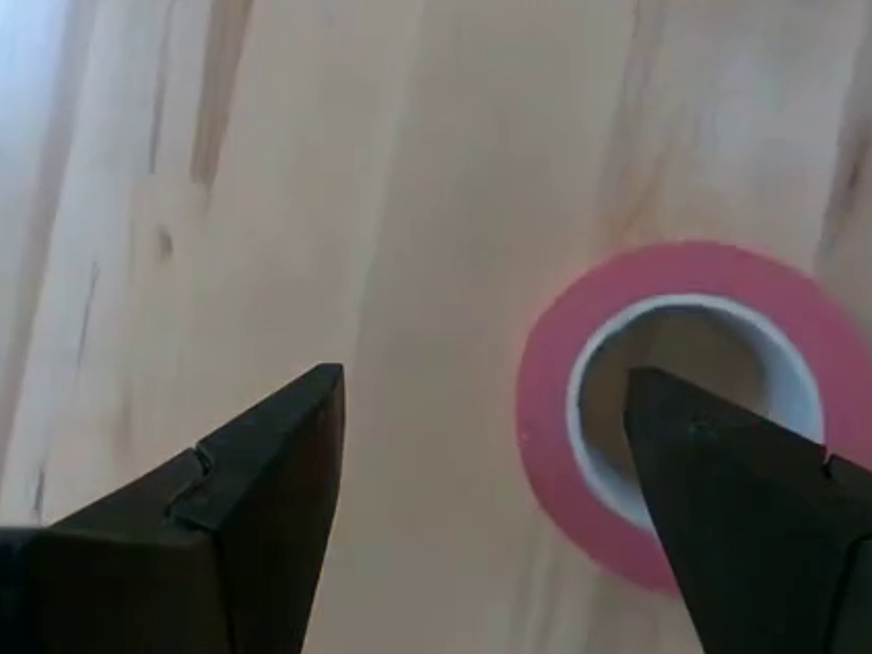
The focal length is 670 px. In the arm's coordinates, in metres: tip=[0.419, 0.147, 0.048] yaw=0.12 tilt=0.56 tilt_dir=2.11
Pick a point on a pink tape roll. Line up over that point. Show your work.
Pink tape roll: at (553, 395)
Where the gripper would land: (503, 407)
Gap right in the picture ≈ 0.009 m
Gap up in the picture ≈ 0.002 m
Picture right, in the arm's axes = (cos(yaw), sin(yaw)) = (cos(0.12), sin(0.12)) = (0.993, 0.120)
Picture up, in the arm's axes = (-sin(yaw), cos(yaw)) = (-0.120, 0.993)
Move = gap right × picture right + gap up × picture up = 0.009 × (0.993, 0.120) + 0.002 × (-0.120, 0.993) = (0.009, 0.003) m
Target = tip + move = (0.419, 0.147) + (0.009, 0.003) = (0.428, 0.150) m
Distance to move = √(0.009² + 0.003²) = 0.009 m
Lined up already (within 0.02 m)? 0.009 < 0.02, so yes
